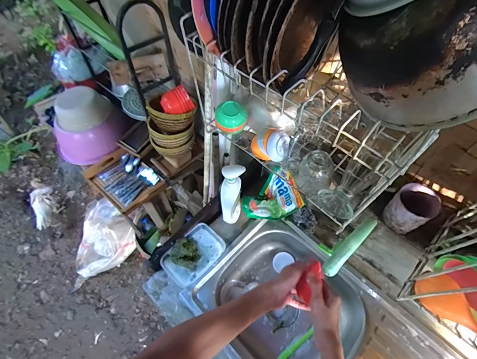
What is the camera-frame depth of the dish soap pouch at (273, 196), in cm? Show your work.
Edges: (243, 211), (294, 180)
Real size across the line of sight: about 19.0 cm
Apparent size = sqrt((294 - 243)^2 + (211 - 180)^2) = 60 px
Focal length: about 270 px
Depth = focal length * real size / apparent size = 270 * 19.0 / 60 = 85.5 cm
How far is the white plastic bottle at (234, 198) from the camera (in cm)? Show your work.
Edges: (234, 164), (227, 223)
Real size across the line of sight: about 17.2 cm
Apparent size = sqrt((234 - 227)^2 + (223 - 164)^2) = 59 px
Depth = focal length * real size / apparent size = 270 * 17.2 / 59 = 78.7 cm
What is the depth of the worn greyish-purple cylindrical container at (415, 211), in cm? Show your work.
Edges: (391, 229), (430, 189)
Real size across the line of sight: about 12.8 cm
Apparent size = sqrt((430 - 391)^2 + (229 - 189)^2) = 56 px
Depth = focal length * real size / apparent size = 270 * 12.8 / 56 = 61.7 cm
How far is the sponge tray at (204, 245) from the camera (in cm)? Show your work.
Edges: (215, 232), (170, 278)
Real size across the line of sight: about 19.1 cm
Apparent size = sqrt((215 - 170)^2 + (278 - 232)^2) = 64 px
Depth = focal length * real size / apparent size = 270 * 19.1 / 64 = 80.6 cm
